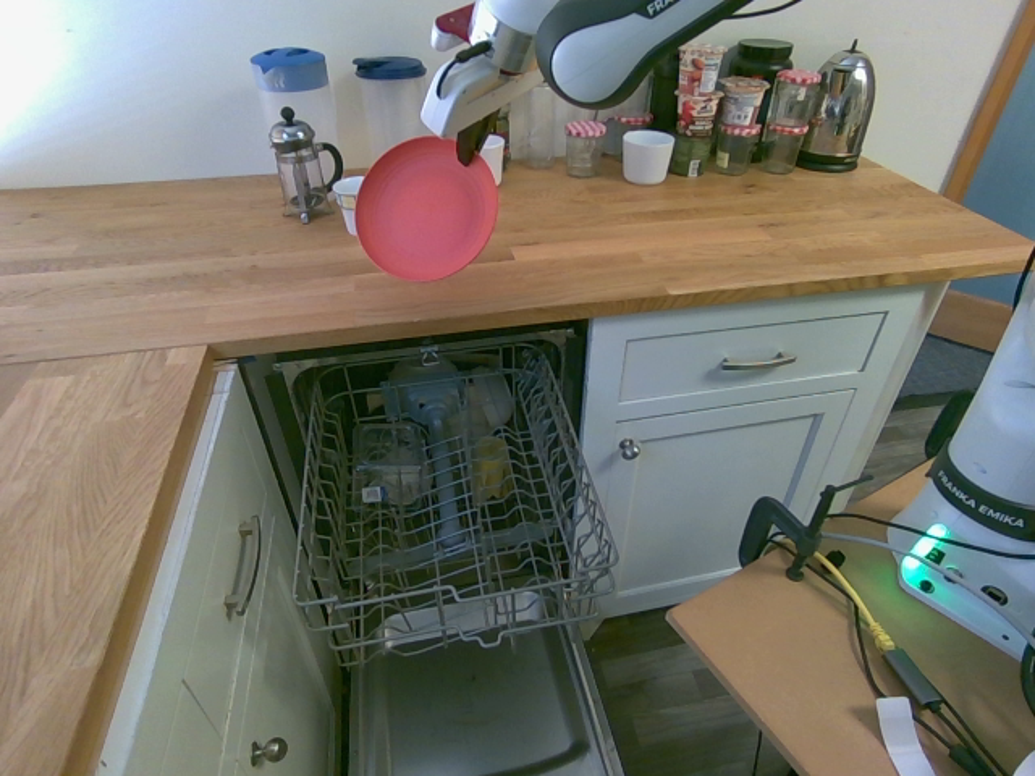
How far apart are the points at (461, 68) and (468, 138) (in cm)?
14.6
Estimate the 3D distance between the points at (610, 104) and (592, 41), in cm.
6.2
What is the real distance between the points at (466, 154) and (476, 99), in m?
0.126
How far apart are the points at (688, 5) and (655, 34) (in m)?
0.032
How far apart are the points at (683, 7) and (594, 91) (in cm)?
9.7
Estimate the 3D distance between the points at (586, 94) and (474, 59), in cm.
15.5
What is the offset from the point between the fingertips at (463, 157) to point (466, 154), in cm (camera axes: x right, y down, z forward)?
0.6, 0.4, -2.2
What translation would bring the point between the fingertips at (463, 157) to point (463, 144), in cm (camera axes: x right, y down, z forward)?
0.3, -0.5, -3.1
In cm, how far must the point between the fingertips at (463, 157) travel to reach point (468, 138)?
4.8
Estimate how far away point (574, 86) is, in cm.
57.2
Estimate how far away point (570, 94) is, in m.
0.582
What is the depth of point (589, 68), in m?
0.555
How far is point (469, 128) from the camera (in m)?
0.783
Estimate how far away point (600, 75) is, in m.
0.557
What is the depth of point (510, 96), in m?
0.761
